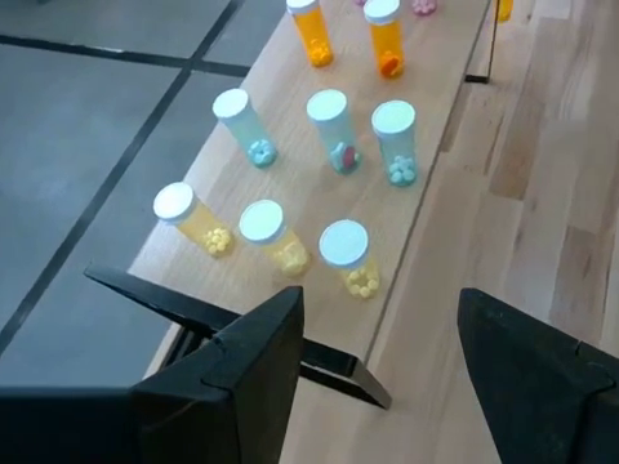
[request] For this image, determine the depth of pixel (10,186). Report lengths in metres. A rough figure will do. Tell me briefly.
[reply] The distance between the lens and pixel (10,186) is 2.06 m.
[request] Depth estimate for pixel (40,182), please. Report lengths in metres. A rough figure will do. Tell me briefly.
[reply] Pixel (40,182) appears at a camera distance of 2.01 m.
[request] Between pixel (486,68) and pixel (228,440), what's closest to the camera? Tell me briefly.
[reply] Between pixel (486,68) and pixel (228,440), the one closer to the camera is pixel (228,440).
[request] Let me know the depth of pixel (610,199). Report lengths in metres. A rough figure will do. Tell me briefly.
[reply] In camera coordinates, pixel (610,199) has a depth of 0.39 m.
[request] How far does pixel (507,129) lie from the point of view of this shot in metres? A rough figure will do. Tell me briefly.
[reply] From where the picture was taken, pixel (507,129) is about 0.46 m away.
[request] Tell me the distance from the viewpoint to pixel (66,383). Report lengths in metres. A rough figure will do. Tell me briefly.
[reply] Measured from the camera, pixel (66,383) is 1.50 m away.
